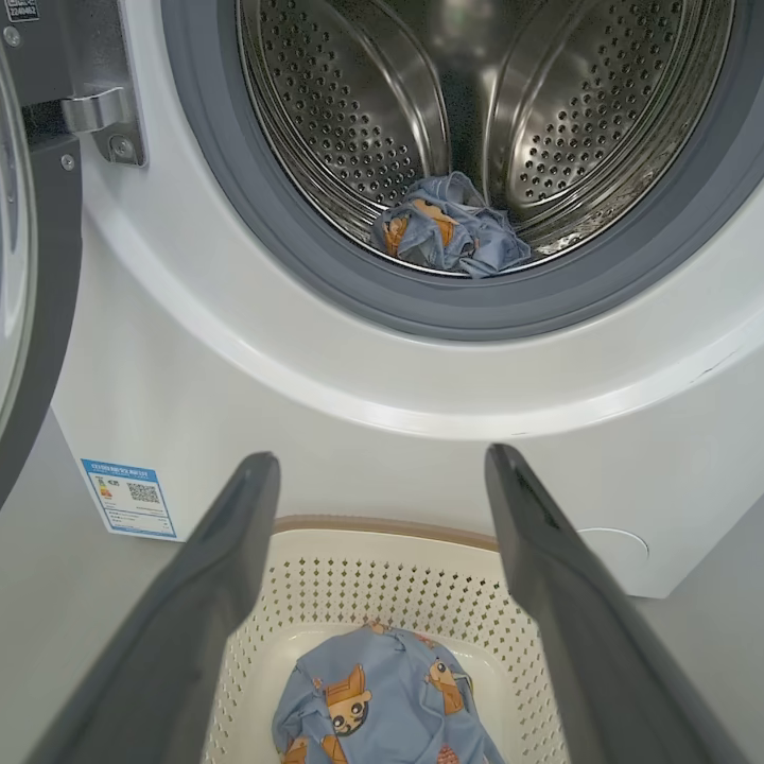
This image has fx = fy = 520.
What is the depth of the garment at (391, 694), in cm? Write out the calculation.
Actual size ≈ 15.0 cm
Endpoints: (282, 694), (472, 694)
Size in the image = 472 - 282 = 190 px
Depth = focal length * actual size / size in the image = 520 * 15.0 / 190 = 41.1 cm
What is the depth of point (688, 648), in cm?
51.7
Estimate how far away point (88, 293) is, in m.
0.357
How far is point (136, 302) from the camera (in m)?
0.361
